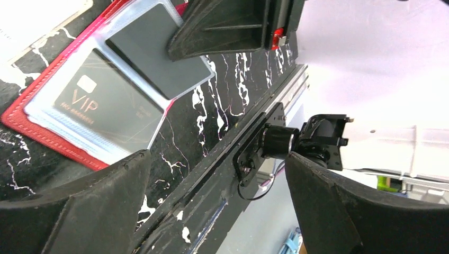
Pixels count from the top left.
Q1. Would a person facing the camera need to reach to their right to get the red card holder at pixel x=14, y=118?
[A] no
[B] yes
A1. B

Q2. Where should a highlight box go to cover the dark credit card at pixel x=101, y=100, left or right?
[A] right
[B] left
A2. B

